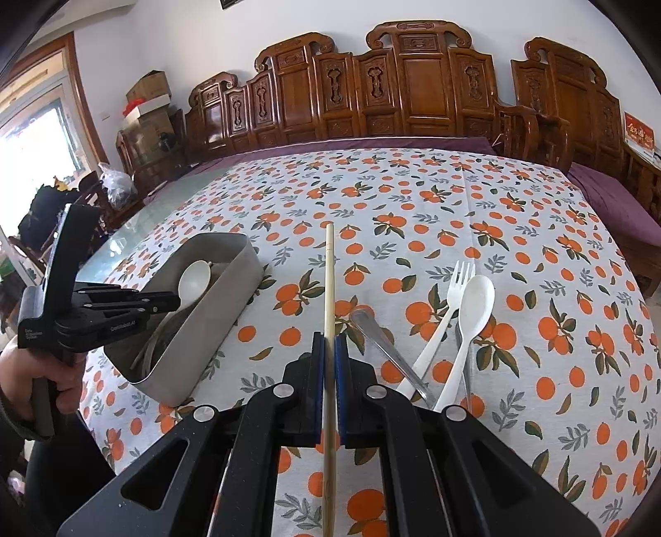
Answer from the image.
| distance from camera to the surface at [206, 345] | 22.4 centimeters |
| range to the white plastic spoon at pixel [471, 326] | 19.6 centimeters |
| further back: the orange-print white tablecloth at pixel [413, 215] or the metal-handled utensil at pixel [384, 347] | The orange-print white tablecloth |
